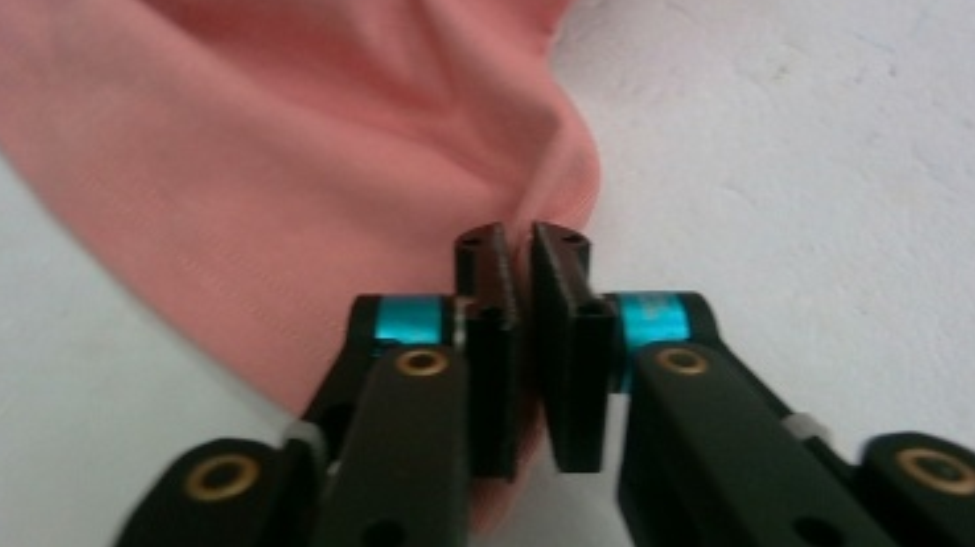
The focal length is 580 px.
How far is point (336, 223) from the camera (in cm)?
10.8
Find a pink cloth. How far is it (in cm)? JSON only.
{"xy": [270, 117], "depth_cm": 12.0}
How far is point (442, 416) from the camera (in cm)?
6.0
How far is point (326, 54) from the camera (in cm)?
13.5
